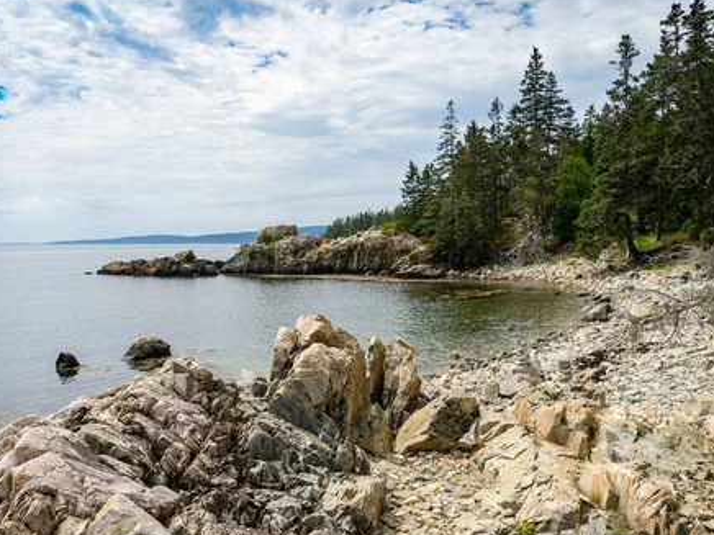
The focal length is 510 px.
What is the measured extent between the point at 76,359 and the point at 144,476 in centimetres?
2476

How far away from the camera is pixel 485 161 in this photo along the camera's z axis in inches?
2794

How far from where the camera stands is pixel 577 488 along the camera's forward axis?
823cm

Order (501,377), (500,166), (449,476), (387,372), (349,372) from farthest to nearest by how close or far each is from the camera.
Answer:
(500,166) → (501,377) → (387,372) → (349,372) → (449,476)

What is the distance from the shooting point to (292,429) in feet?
34.2

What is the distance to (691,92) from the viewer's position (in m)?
35.0

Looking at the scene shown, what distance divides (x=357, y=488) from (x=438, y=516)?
1449 mm

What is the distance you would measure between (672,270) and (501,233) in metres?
34.6

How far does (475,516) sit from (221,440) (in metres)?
4.55

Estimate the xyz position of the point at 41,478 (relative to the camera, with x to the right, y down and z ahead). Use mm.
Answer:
(-3645, 2454, 6044)

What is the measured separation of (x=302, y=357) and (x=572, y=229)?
58.7m

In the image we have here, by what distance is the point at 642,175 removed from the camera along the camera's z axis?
43.2 m

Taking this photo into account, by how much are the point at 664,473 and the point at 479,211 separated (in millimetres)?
61992

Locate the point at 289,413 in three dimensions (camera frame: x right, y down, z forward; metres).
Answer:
(-1.45, 3.14, 11.05)

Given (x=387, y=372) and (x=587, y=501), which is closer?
(x=587, y=501)

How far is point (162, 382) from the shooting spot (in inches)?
417

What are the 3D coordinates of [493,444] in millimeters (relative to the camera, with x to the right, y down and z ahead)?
(2979, 3841, 10940)

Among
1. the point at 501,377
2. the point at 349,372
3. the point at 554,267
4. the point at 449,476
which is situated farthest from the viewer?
the point at 554,267

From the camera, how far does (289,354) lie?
13.2 metres

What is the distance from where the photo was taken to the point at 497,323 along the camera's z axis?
33.4 meters

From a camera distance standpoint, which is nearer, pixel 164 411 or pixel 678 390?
pixel 164 411

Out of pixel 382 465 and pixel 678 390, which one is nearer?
pixel 382 465

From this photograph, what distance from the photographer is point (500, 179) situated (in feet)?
245
